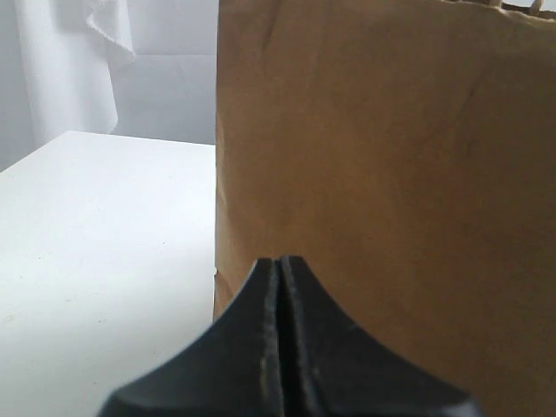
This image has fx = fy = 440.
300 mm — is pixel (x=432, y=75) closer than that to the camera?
Yes.

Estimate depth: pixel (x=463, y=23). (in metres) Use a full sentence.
In camera coordinates, pixel (x=463, y=23) has a depth of 0.149 m.

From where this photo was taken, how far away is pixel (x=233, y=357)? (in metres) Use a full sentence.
The distance from the camera to pixel (x=233, y=357) is 0.068 m.

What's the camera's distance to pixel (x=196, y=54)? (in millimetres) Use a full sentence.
Pixel (x=196, y=54) has a depth from the camera of 749 mm.

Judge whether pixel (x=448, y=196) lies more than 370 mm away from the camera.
No.

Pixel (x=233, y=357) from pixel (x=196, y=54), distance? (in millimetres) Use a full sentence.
Taking depth into account, pixel (x=233, y=357) and pixel (x=196, y=54) are 751 mm apart.

